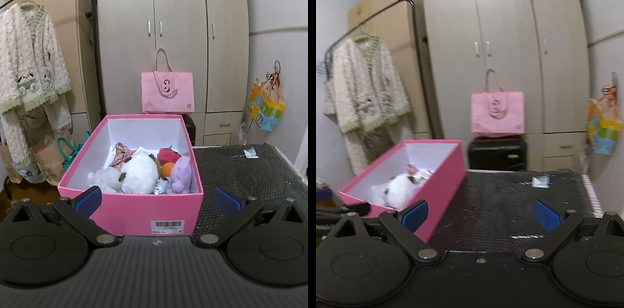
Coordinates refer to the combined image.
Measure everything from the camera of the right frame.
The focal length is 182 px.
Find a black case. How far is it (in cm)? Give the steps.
Position in the image: (497, 153)
Edges: (467, 153), (527, 153)
Size in the image = 527 - 467 = 60 px
Actual size ≈ 35.2 cm
Depth = focal length · actual size / size in the image = 182 · 35.2 / 60 = 106.8 cm
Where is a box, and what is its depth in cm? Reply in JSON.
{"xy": [440, 183], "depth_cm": 37.6}
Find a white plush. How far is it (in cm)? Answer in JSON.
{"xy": [398, 189], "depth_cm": 36.6}
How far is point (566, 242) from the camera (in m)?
0.064
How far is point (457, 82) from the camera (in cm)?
108.9
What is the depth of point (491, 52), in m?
0.976
